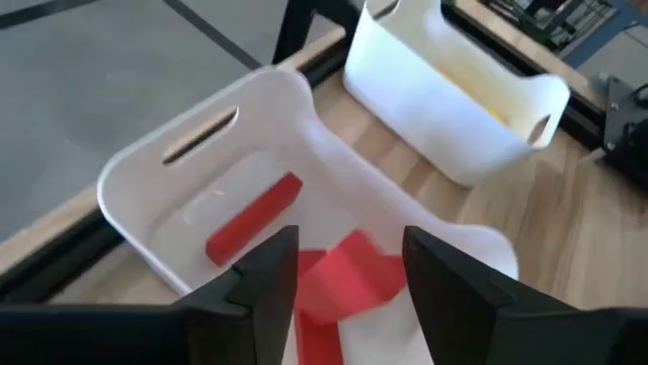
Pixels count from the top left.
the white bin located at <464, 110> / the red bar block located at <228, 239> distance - 0.209 metres.
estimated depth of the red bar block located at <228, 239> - 0.205 metres.
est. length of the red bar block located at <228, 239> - 0.079 metres.
